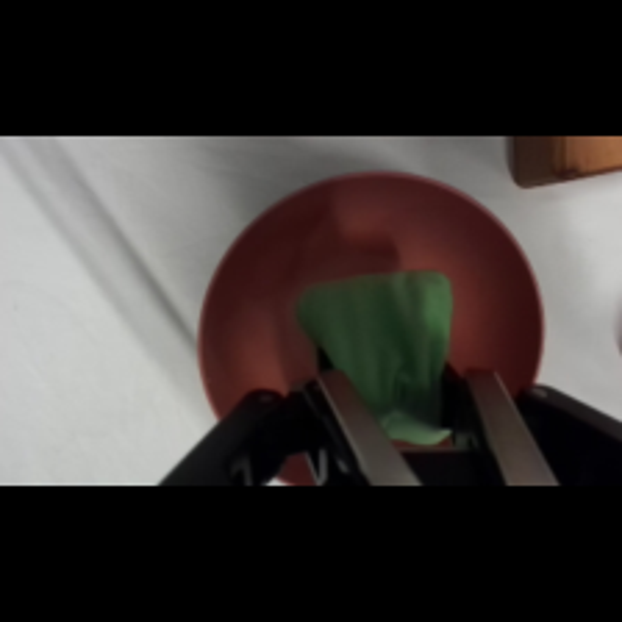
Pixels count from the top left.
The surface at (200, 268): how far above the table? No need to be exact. Its height is 0 cm.
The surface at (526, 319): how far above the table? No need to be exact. It's 5 cm up.
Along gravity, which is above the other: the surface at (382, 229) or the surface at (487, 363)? The surface at (487, 363) is higher.
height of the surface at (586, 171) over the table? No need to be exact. Its height is 4 cm.
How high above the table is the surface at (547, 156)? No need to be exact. It's 3 cm up.
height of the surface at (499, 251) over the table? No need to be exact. Its height is 5 cm.
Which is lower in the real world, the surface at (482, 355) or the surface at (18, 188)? It's the surface at (18, 188).
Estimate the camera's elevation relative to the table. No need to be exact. The camera is at 22 cm.
